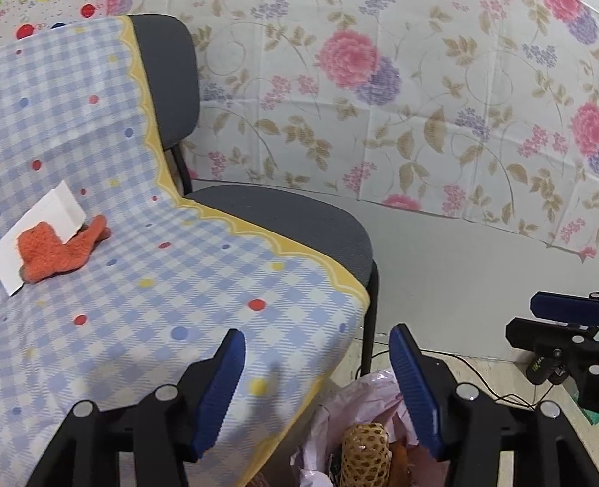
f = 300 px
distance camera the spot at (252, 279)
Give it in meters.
0.290 m.

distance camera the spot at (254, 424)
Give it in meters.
0.194 m.

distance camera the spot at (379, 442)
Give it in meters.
0.370 m.

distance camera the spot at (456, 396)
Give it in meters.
0.065 m.

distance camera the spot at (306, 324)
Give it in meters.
0.250 m.

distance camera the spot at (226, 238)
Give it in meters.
0.356 m.

